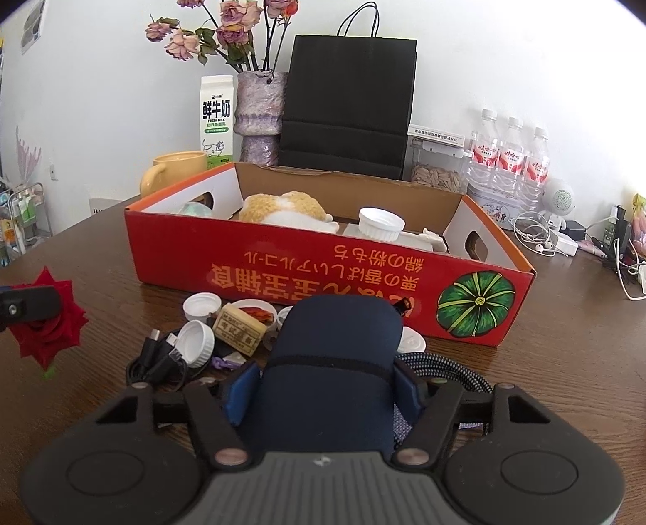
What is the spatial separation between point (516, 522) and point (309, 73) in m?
0.67

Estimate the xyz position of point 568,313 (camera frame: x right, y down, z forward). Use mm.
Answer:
(289, 52, 276)

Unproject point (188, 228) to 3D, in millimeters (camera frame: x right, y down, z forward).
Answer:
(-99, -27, 214)

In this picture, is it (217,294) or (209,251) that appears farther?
(217,294)

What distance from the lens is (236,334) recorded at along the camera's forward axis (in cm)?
18.5

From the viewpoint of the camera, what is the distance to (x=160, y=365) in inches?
6.16

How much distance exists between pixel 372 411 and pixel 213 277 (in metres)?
0.17

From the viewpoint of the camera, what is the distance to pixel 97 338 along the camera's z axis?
185 mm

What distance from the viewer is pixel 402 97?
0.50m

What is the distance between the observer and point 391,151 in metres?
0.55

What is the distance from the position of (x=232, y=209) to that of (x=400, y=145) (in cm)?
33.4

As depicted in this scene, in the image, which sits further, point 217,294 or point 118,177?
point 118,177

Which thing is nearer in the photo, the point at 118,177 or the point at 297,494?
the point at 297,494

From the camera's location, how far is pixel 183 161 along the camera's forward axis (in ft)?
1.41

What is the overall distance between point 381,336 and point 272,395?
58 millimetres

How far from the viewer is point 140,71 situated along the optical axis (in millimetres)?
745

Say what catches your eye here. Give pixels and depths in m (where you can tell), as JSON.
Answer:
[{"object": "tan block", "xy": [240, 330], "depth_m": 0.185}, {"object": "white ribbed jar lid", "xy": [381, 223], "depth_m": 0.257}, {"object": "desk", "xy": [552, 358], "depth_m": 0.209}, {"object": "fuzzy yellow-and-white plush", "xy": [282, 209], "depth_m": 0.291}, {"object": "rounded pouch", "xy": [331, 358], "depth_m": 0.128}, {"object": "braided black-and-white cord", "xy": [447, 370]}]

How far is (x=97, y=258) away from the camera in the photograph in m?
0.29
